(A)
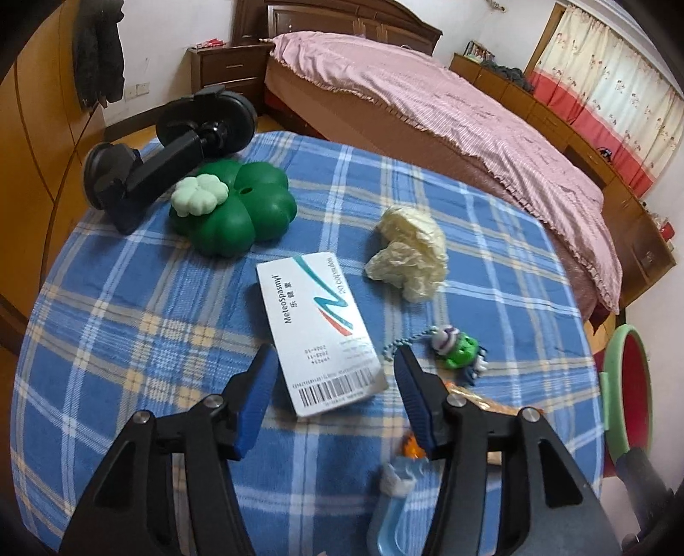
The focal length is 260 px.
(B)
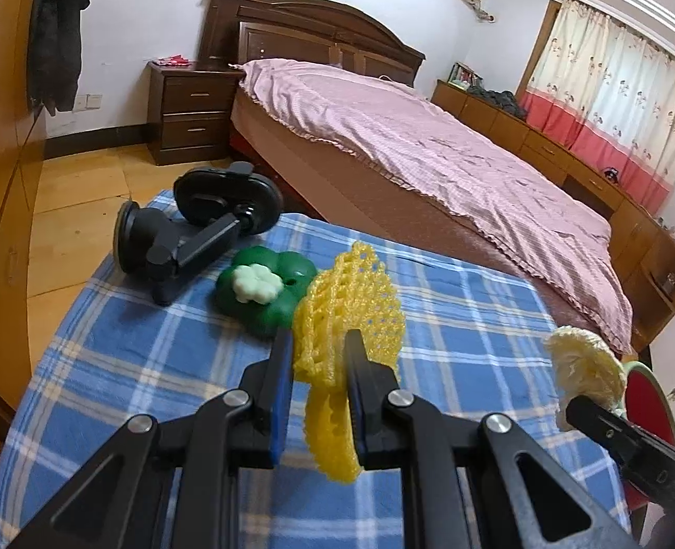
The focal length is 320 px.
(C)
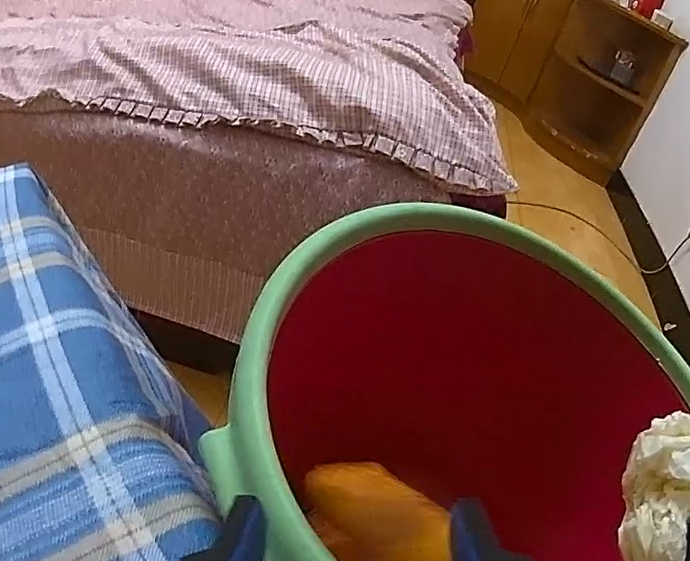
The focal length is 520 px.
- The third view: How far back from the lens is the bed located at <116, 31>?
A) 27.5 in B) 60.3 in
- A)
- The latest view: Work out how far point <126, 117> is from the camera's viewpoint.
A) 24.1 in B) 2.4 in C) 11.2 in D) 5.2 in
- A)
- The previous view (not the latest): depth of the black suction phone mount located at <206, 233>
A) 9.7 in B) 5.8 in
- A)
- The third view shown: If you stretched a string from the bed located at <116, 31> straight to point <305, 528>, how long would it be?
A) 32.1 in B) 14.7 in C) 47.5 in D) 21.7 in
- A)
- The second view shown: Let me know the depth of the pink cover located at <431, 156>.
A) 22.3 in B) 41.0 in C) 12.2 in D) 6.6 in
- B)
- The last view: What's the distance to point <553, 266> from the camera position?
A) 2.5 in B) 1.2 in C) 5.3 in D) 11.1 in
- D)
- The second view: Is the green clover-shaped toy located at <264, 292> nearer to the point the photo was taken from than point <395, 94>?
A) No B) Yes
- B)
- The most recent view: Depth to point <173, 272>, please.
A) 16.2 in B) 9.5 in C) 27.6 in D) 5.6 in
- C)
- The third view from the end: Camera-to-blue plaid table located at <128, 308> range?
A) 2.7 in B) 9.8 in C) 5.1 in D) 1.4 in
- C)
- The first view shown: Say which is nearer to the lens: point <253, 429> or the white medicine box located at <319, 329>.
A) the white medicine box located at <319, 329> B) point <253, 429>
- B)
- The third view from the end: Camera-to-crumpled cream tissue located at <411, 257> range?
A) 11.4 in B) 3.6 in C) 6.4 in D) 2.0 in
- C)
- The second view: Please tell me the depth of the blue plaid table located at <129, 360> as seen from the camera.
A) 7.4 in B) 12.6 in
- A)
